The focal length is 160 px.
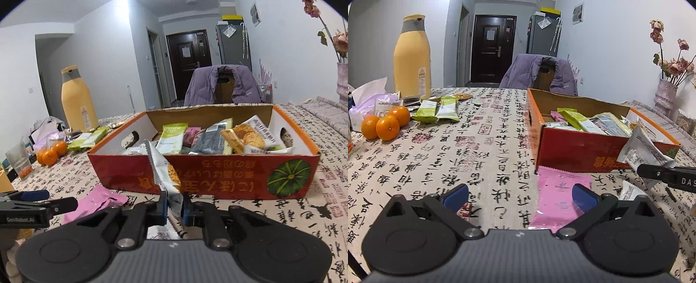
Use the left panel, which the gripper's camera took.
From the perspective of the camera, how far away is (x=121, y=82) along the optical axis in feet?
8.484

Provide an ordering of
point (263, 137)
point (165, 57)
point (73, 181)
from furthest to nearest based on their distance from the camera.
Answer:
point (165, 57)
point (73, 181)
point (263, 137)

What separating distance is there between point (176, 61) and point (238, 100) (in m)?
3.866

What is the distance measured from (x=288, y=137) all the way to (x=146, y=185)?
0.249 metres

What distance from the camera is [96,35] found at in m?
2.135

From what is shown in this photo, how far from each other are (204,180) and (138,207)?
0.388 feet

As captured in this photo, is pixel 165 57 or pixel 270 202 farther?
pixel 165 57

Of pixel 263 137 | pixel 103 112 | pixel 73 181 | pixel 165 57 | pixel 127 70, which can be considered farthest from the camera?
pixel 165 57

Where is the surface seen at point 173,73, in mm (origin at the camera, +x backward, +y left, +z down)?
(-4291, 31, -2464)

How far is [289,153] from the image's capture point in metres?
0.168

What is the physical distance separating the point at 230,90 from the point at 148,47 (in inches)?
104.59

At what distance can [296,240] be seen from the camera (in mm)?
46

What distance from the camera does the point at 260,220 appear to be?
68 millimetres

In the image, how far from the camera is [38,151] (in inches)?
16.56

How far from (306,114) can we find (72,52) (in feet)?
12.634

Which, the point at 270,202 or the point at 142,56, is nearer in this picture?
the point at 270,202

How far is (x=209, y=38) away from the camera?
3542 mm

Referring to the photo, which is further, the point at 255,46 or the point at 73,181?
the point at 255,46

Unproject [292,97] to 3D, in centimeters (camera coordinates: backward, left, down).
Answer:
(-112.3, -108.2, -55.3)

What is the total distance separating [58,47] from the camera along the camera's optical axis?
2.299 m

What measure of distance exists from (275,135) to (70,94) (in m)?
0.708

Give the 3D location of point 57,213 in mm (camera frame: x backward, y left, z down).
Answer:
(-145, 137, 65)

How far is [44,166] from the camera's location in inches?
15.82
